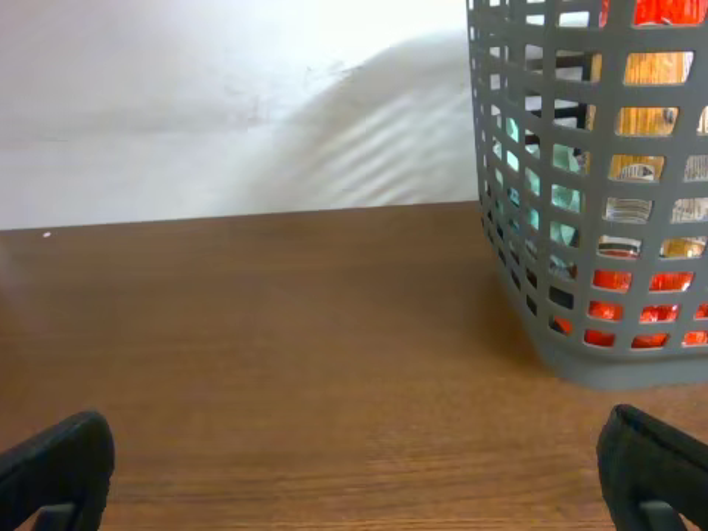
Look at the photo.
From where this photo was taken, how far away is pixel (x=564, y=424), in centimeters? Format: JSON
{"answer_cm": 29.9}
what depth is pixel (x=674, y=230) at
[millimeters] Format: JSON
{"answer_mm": 237}
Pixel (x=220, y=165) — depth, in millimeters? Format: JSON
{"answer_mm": 606}
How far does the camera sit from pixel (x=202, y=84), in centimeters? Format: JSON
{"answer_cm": 55.8}
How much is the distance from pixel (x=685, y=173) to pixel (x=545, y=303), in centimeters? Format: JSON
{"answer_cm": 11.6}
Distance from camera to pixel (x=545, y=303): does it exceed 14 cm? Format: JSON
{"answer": true}
